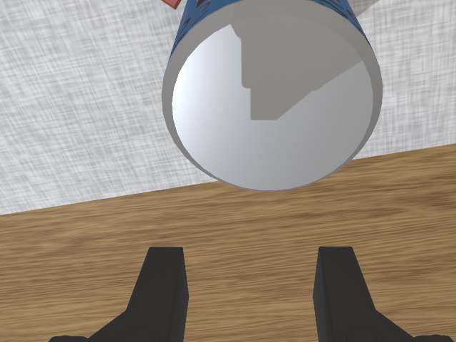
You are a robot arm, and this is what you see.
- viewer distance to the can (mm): 151
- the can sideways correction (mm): right: 7
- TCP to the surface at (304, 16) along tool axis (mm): 53
